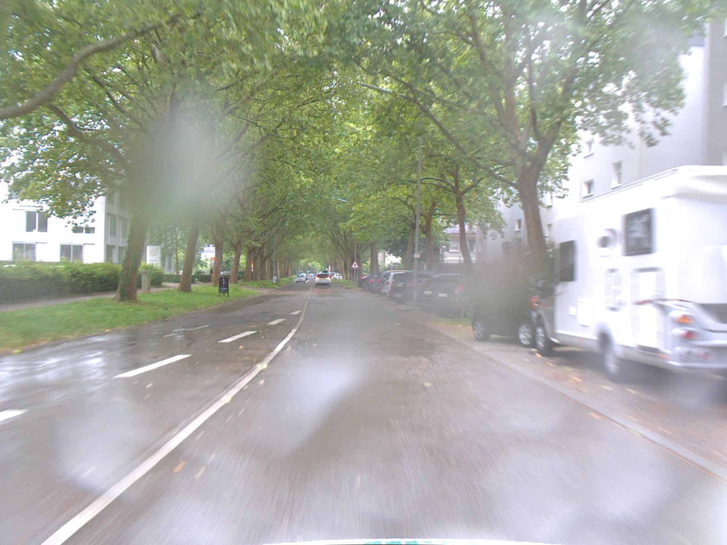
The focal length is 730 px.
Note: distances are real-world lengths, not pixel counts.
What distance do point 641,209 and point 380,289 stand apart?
41.2m

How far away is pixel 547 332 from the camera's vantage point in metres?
13.9

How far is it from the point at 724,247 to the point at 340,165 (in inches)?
1643

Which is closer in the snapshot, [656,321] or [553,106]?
[656,321]

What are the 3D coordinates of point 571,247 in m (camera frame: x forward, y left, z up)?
(12.32, -3.51, 0.40)

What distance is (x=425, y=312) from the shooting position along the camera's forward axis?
30.2 metres

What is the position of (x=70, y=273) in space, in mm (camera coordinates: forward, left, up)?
(40068, 15811, -22)

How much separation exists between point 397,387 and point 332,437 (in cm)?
318

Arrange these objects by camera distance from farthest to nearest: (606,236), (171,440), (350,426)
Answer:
(606,236), (350,426), (171,440)

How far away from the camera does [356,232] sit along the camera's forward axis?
65687 millimetres

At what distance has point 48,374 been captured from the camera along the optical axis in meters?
12.4

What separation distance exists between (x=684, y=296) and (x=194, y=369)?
7732 millimetres

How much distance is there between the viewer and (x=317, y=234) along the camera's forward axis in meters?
78.4

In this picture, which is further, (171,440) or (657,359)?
(657,359)

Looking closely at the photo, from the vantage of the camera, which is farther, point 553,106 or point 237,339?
point 553,106

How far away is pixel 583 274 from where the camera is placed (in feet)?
38.3

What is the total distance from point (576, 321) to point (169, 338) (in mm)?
11047

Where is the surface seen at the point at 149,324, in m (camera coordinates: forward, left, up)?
(25.28, 7.31, -1.68)

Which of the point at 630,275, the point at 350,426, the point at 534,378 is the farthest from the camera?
the point at 534,378

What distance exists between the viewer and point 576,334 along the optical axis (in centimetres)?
1200

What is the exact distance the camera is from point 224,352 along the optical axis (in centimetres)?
1517

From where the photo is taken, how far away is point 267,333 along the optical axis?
19.9m

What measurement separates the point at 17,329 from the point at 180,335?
12.8 feet
